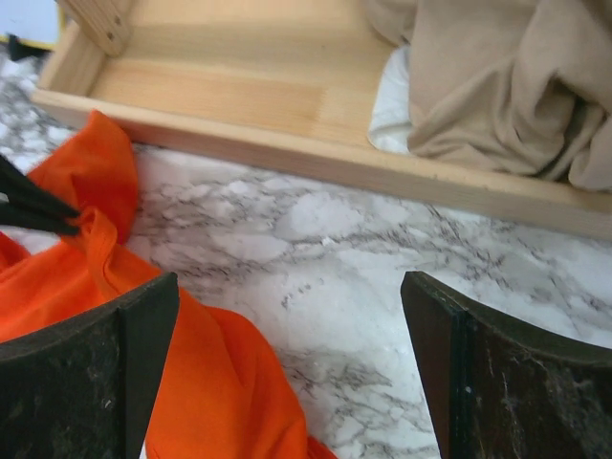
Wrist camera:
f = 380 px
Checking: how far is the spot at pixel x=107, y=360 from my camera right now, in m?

0.094 metres

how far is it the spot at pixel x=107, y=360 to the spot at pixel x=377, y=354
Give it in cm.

24.8 centimetres

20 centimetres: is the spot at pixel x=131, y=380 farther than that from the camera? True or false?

false

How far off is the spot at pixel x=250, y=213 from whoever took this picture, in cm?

36.3 centimetres

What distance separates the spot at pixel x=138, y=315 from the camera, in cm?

11.0 centimetres

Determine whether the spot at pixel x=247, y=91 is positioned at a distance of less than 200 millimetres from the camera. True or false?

false

